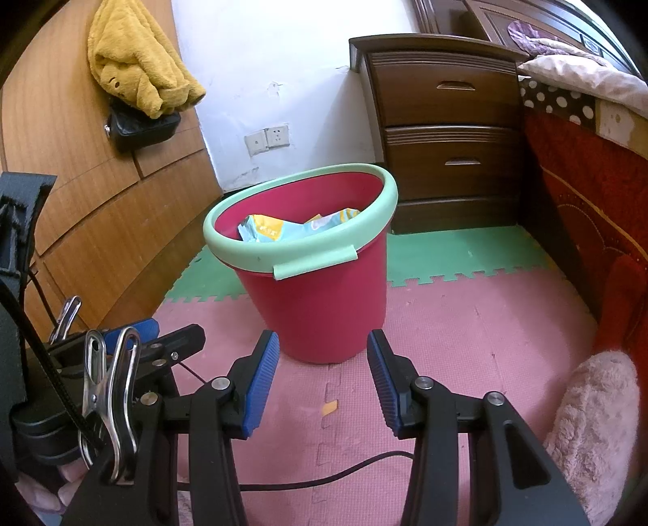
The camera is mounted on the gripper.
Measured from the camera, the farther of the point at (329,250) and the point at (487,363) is the point at (487,363).
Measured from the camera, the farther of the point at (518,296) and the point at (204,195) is the point at (204,195).
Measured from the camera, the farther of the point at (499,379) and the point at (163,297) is the point at (163,297).
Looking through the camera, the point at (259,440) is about 12 inches away.
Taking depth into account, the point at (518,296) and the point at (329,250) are 17 inches apart.
